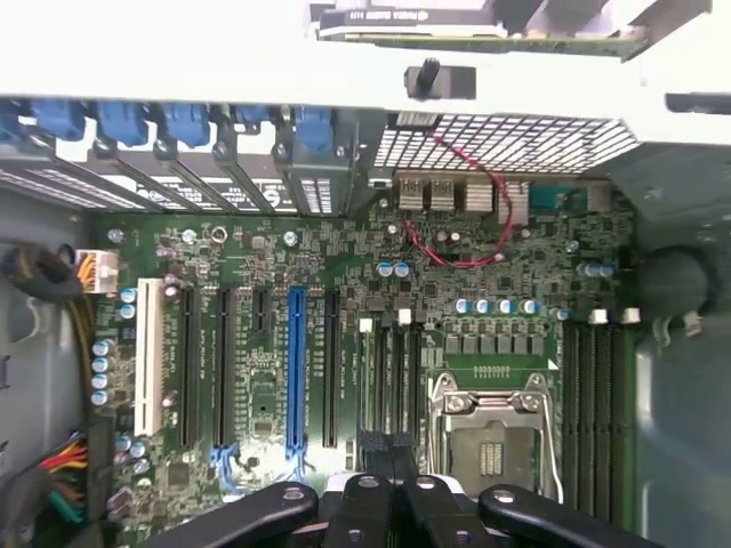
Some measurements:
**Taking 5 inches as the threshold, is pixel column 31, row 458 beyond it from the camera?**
Yes.

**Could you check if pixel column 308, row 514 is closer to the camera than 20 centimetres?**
Yes.

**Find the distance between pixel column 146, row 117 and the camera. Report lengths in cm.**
14.6 centimetres.

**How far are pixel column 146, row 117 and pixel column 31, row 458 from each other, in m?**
0.180 metres.

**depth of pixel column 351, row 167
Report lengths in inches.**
6.3 inches.

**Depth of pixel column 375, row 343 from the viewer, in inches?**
10.4 inches.

